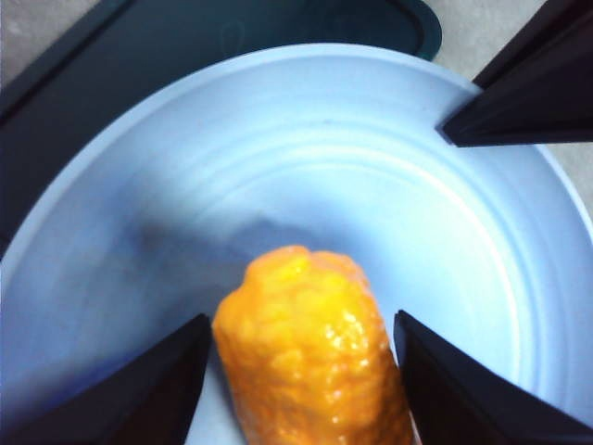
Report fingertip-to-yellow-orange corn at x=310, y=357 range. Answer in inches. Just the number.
1

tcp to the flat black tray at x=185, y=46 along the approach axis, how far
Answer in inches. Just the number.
6

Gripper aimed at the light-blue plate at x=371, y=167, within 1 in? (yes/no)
no

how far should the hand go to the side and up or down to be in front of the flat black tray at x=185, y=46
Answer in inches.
3 to the left, 3 up

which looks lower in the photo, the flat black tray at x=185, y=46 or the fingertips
the fingertips

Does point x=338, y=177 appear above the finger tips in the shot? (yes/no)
yes

